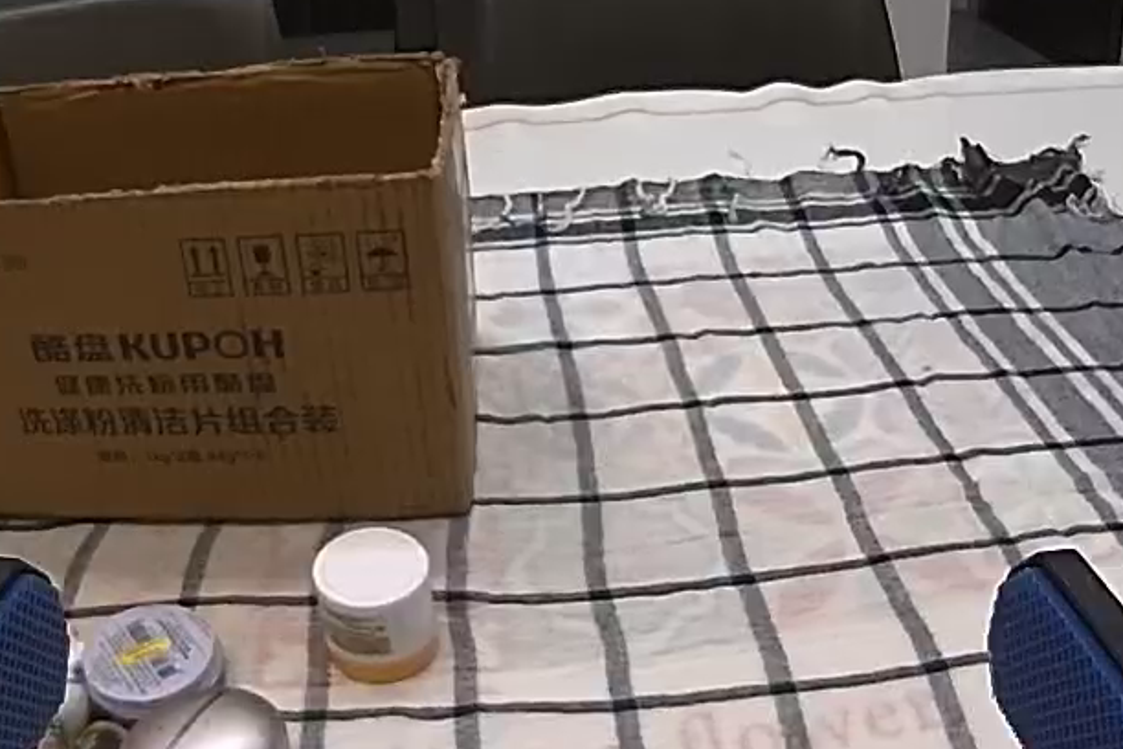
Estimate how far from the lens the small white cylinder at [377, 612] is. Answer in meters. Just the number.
0.353
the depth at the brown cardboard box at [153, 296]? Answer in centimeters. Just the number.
39.1
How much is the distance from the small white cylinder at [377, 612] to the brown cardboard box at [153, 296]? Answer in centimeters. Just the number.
13.7
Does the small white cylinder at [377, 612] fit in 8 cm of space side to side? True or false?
True
